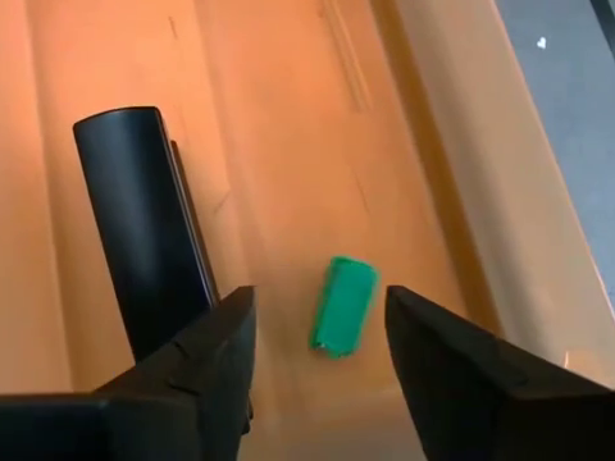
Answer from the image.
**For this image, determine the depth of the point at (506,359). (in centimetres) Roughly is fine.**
7 cm

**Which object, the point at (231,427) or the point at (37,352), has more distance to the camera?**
The point at (37,352)

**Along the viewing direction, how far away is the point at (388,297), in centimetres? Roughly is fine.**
11 cm

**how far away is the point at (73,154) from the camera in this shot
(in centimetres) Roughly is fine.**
17 cm

